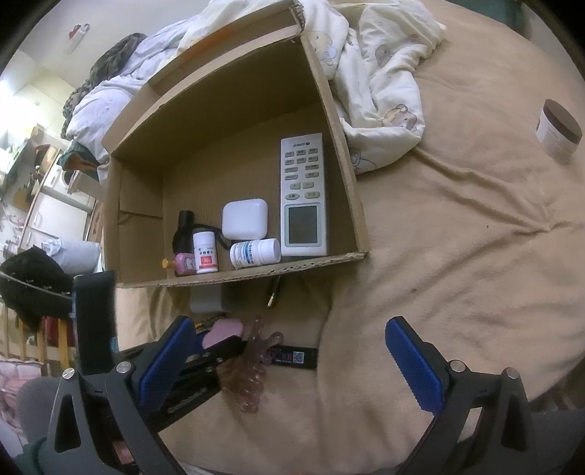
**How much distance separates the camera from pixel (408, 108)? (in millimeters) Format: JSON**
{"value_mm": 202}

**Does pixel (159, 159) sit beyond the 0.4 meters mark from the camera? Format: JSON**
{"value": false}

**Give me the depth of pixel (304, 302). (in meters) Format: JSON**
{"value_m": 0.205}

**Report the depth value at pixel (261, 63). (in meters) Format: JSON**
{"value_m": 0.159}

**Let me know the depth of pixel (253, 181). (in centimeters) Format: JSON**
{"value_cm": 25.4}

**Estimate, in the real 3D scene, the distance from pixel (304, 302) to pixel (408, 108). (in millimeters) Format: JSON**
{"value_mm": 238}

